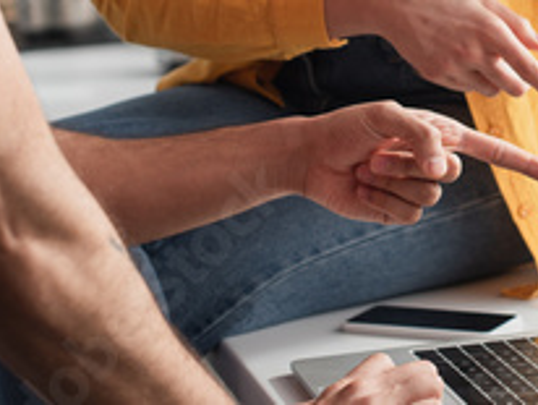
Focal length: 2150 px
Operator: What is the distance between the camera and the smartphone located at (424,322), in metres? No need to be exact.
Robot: About 1.82 m from the camera.
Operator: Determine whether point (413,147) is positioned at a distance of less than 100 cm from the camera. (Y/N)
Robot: N
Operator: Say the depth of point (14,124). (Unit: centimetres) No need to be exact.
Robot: Approximately 124 cm.
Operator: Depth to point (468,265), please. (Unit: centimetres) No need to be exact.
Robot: Looks like 193 cm.
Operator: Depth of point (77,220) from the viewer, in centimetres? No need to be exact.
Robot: Depth: 128 cm.
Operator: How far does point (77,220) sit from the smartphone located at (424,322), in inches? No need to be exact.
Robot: About 23 in, straight-line.
